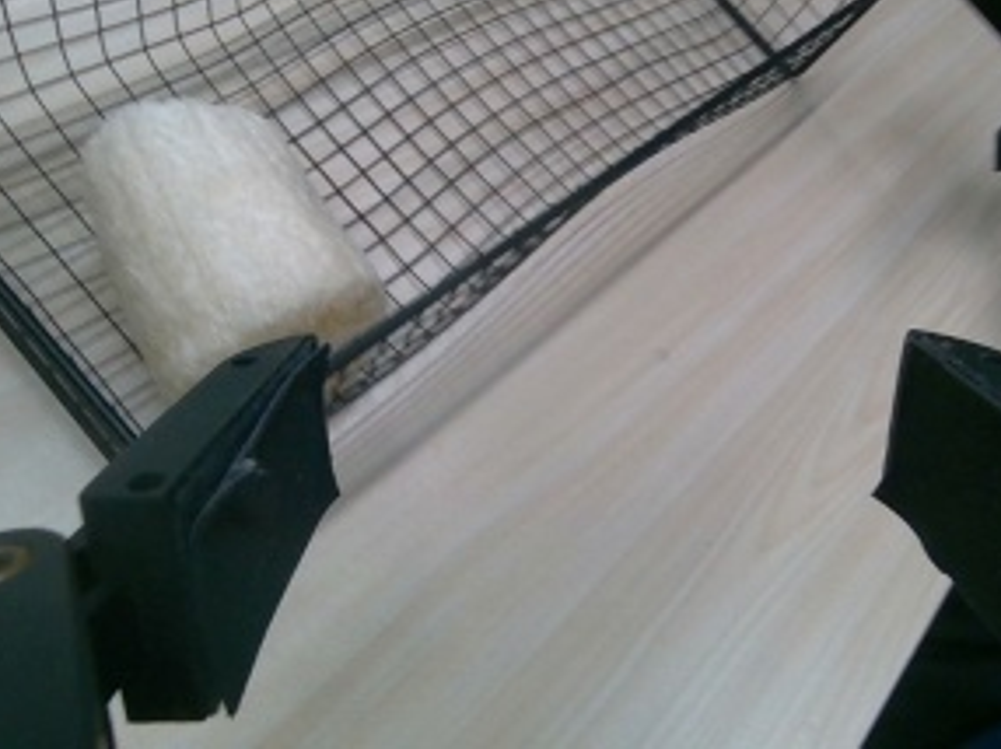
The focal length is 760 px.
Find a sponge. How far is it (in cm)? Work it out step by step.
Position in the image: (232, 264)
Opposite edges: (105, 267), (318, 196)
Span in pixels = sqrt((318 - 105)^2 + (267 - 196)^2) = 225 px
Real span ≈ 5.6 cm
Distance from the camera = focal length * real span / span in pixels = 760 * 5.6 / 225 = 18.9 cm
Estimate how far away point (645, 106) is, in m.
0.357
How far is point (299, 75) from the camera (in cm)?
29.0
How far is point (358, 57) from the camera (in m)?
0.305
